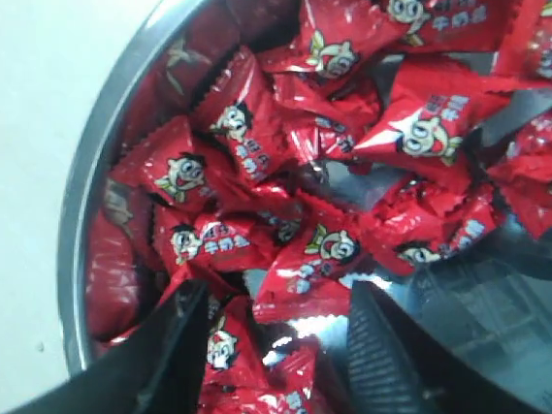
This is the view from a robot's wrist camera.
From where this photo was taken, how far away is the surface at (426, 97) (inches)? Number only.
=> 4.8
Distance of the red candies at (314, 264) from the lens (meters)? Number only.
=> 0.135
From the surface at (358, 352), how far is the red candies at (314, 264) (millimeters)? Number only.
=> 32
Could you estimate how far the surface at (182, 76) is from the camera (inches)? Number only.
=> 5.2
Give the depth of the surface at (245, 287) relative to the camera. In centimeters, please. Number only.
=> 16.4
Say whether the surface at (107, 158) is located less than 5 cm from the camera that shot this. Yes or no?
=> no
